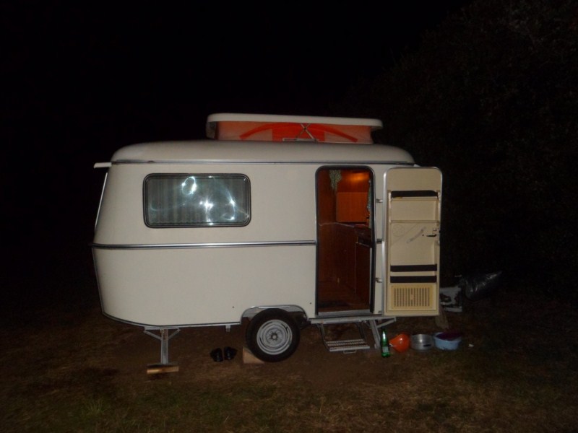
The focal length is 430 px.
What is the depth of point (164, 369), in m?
4.22
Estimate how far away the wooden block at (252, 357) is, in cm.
447.9
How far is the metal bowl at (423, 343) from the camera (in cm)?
490.4
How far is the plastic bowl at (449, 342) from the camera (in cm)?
490.1
